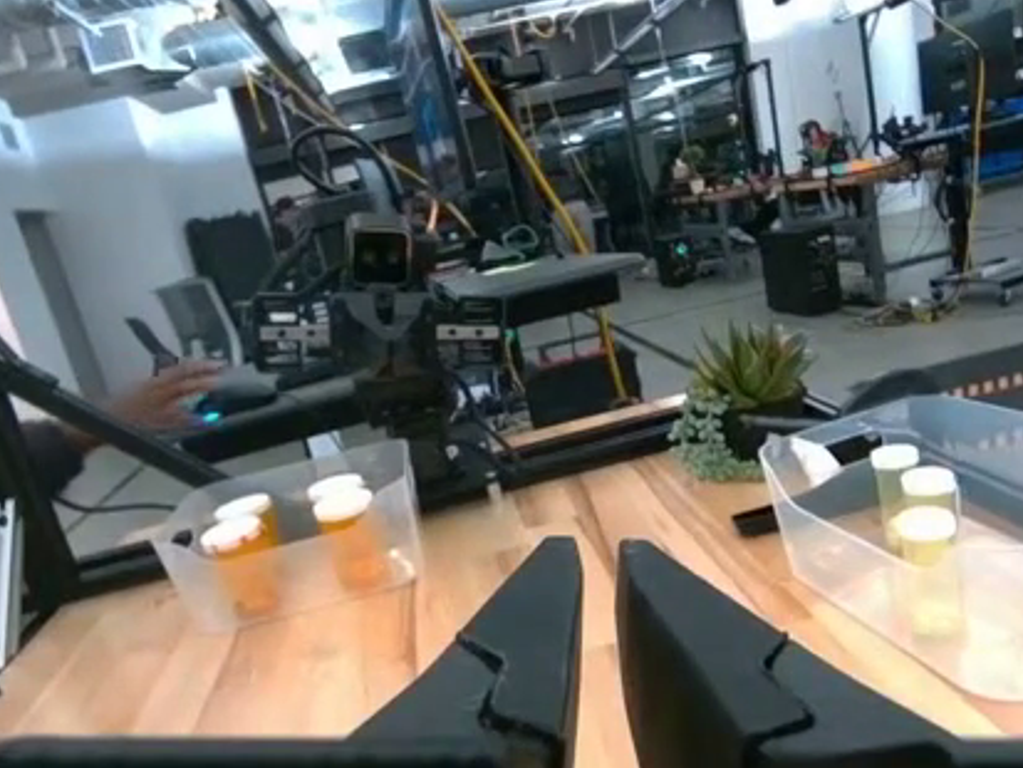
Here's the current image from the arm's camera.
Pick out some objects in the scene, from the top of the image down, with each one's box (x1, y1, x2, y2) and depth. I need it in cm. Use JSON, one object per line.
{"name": "black storage box", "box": [760, 223, 842, 317], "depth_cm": 519.6}
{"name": "black storage box", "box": [651, 235, 696, 287], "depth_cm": 560.2}
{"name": "green potted succulent", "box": [671, 325, 815, 481], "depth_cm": 66.3}
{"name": "clear plastic bin", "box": [154, 441, 424, 632], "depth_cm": 60.1}

